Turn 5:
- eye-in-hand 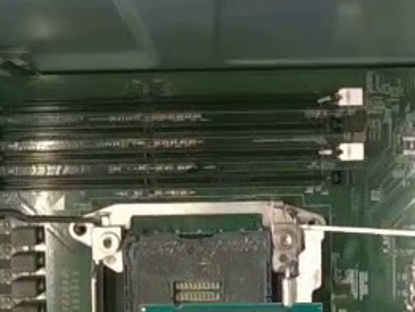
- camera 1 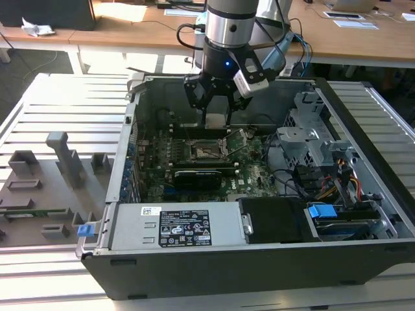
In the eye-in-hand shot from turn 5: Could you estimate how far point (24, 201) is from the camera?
25.5 centimeters
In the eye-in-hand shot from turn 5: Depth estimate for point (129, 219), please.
25.3 centimeters
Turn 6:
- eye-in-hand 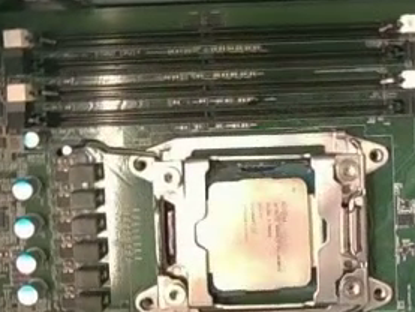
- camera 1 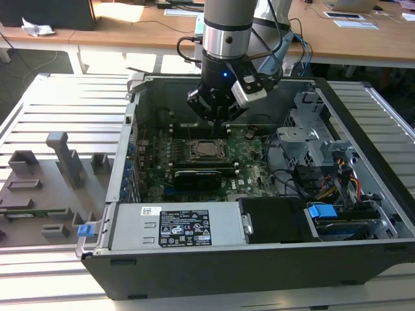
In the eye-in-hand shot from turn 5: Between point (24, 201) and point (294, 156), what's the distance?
11.0 centimeters
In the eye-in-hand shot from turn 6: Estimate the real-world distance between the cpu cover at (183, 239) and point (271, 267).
3.6 centimeters
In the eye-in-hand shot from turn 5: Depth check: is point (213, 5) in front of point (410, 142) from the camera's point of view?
Yep
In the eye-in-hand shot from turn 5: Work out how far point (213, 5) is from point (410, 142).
12.9 centimeters
